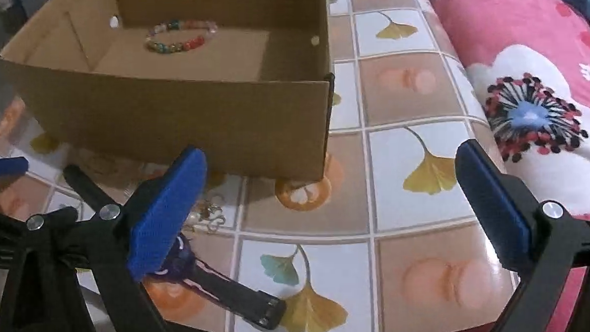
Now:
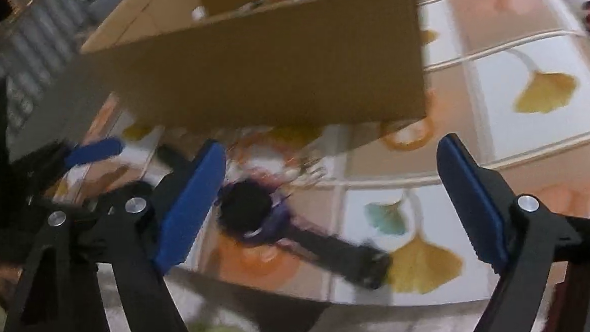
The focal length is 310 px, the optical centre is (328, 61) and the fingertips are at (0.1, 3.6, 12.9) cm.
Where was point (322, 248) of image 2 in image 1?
[224, 291]
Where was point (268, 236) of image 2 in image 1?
[174, 275]
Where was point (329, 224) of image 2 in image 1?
[229, 270]
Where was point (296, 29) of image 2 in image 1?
[213, 101]
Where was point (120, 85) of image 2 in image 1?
[33, 99]
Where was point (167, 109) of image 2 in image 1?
[75, 129]
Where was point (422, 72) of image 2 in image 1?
[323, 145]
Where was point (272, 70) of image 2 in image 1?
[184, 125]
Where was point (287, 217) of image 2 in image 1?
[192, 259]
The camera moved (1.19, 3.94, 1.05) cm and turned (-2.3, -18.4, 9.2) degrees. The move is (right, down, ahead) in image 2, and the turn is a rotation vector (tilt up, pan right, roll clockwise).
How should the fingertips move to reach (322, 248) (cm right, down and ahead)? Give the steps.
Same point in image 1: (224, 291)
Lens distortion: too large to triangulate
Depth by eye ≈ 16.1 cm
Right of the camera ≈ -0.3 cm
Down from the camera ≈ 11.2 cm
From the fingertips = (right, down, depth) − fingertips = (-0.3, 11.2, 16.1) − (0.1, 3.6, 12.9) = (-0.4, 7.6, 3.2) cm
Between the fingers? no
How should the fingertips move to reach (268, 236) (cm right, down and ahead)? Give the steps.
Same point in image 1: (174, 275)
Lens distortion: too large to triangulate
Depth by eye ≈ 17.0 cm
Right of the camera ≈ -3.8 cm
Down from the camera ≈ 11.0 cm
From the fingertips = (right, down, depth) − fingertips = (-3.8, 11.0, 17.0) − (0.1, 3.6, 12.9) = (-3.9, 7.4, 4.1) cm
Between the fingers? no
